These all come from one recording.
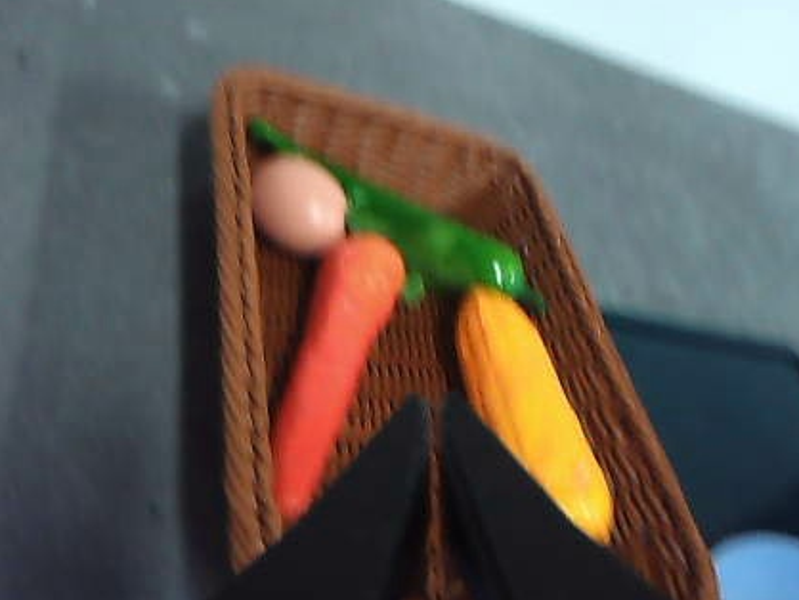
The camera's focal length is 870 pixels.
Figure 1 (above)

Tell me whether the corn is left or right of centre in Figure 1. right
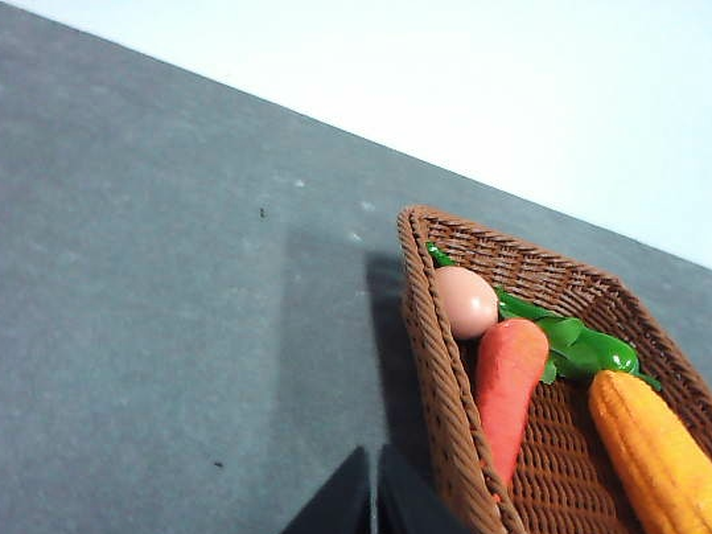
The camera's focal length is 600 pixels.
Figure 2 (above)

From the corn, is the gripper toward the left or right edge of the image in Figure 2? left
